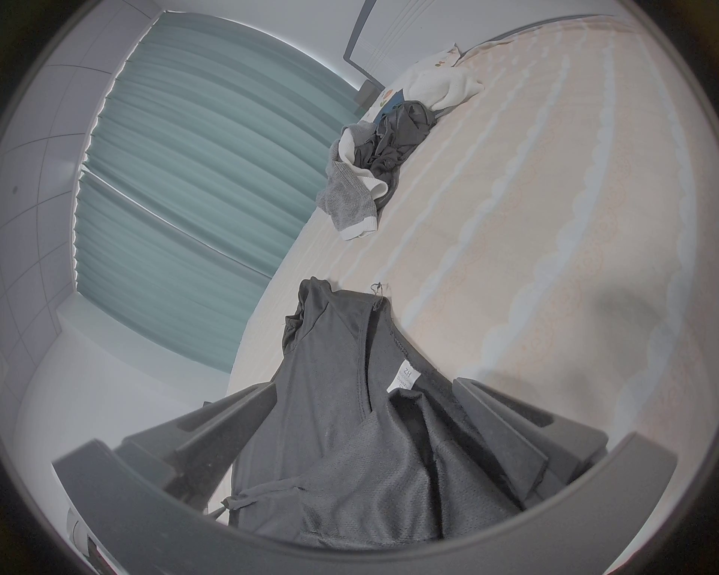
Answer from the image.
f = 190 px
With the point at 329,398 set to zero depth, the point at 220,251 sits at one hundred twenty-seven centimetres.
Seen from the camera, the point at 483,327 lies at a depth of eleven centimetres.
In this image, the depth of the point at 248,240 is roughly one hundred forty-nine centimetres.
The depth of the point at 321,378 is twenty-two centimetres.
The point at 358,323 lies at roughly twenty centimetres from the camera.
